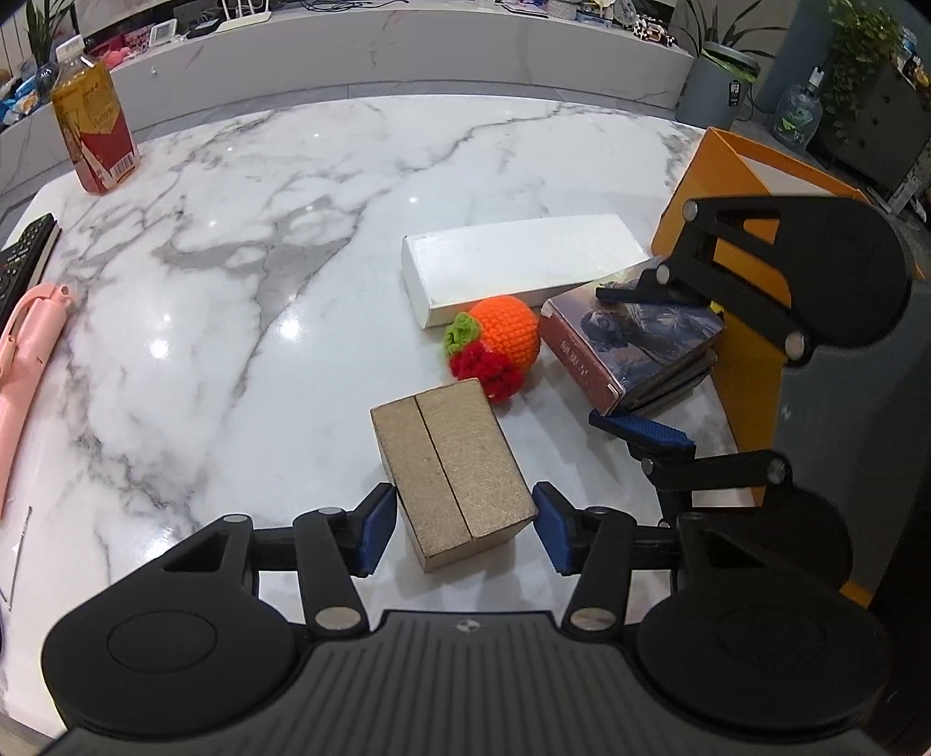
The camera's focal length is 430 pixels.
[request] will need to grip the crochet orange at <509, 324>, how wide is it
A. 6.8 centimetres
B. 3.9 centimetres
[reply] B
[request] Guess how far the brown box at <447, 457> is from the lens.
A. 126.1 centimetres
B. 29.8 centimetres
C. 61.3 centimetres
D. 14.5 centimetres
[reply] D
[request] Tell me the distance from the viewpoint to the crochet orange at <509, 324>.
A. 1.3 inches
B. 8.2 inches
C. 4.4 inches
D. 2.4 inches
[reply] B
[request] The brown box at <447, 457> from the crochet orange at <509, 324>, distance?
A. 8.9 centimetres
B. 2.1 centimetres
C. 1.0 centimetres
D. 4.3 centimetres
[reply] A
